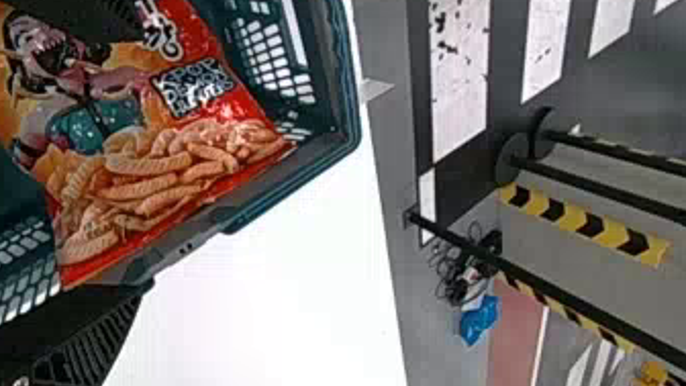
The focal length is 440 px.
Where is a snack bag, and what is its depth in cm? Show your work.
Pixel: (129, 121)
Endpoints: (3, 143), (203, 24)
Span in pixels = sqrt((203 - 3)^2 + (143 - 24)^2) = 233 px
Real span ≈ 14.8 cm
Distance from the camera = focal length * real span / span in pixels = 440 * 14.8 / 233 = 27.9 cm
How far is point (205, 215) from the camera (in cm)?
29.7
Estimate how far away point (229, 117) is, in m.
0.305
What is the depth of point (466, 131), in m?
2.131
